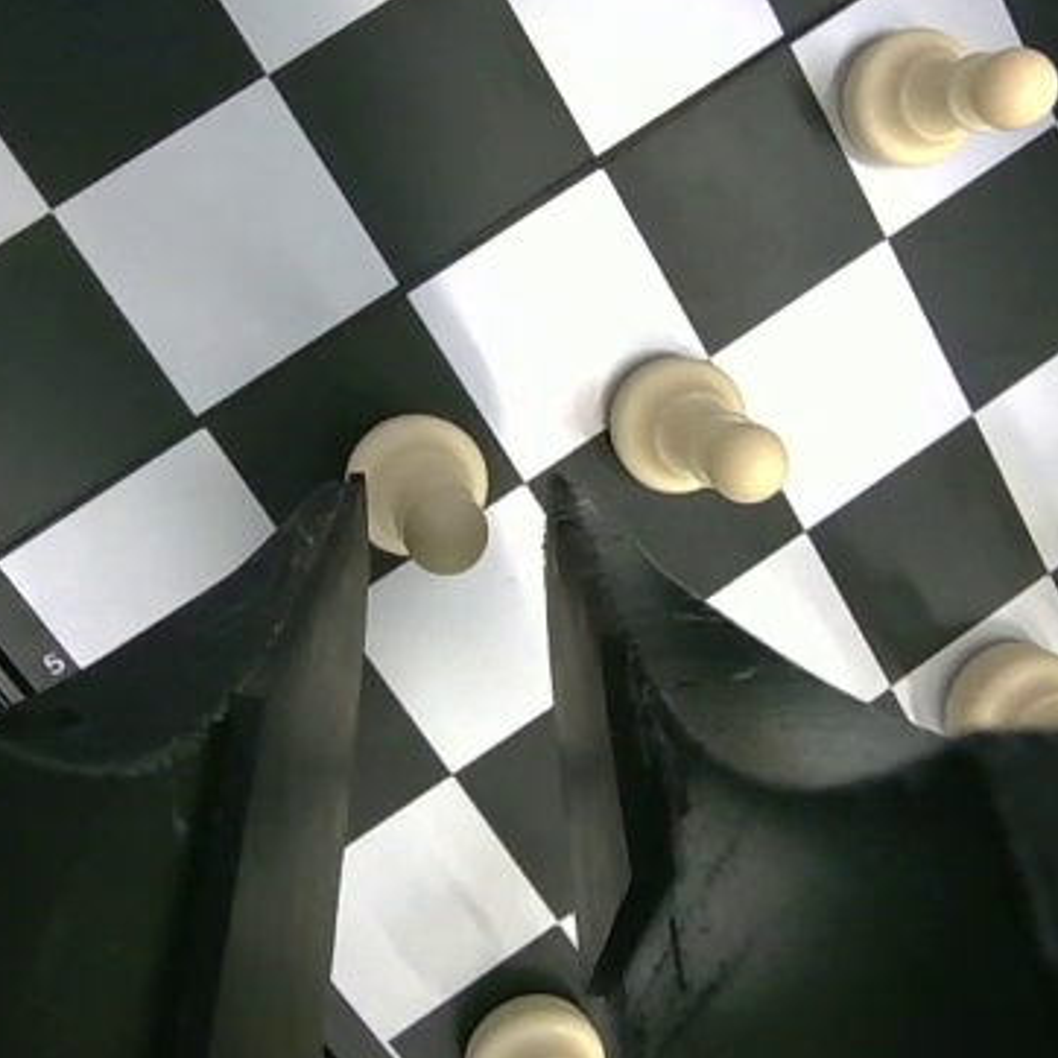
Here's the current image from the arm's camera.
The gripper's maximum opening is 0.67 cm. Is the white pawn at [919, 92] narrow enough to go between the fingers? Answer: no
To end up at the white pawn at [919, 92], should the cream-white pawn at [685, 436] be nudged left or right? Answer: right
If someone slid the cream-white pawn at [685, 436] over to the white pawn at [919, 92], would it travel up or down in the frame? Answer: up
